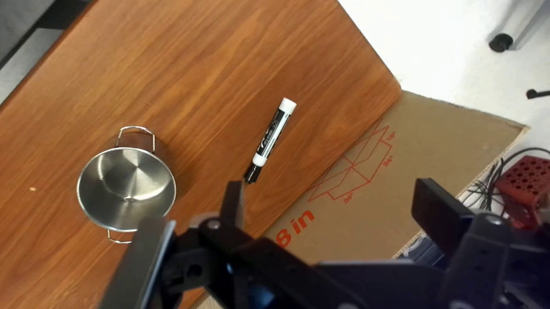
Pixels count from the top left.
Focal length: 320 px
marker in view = YES
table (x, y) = <193, 81>
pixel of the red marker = No red marker in this image
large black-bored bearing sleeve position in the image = No large black-bored bearing sleeve in view
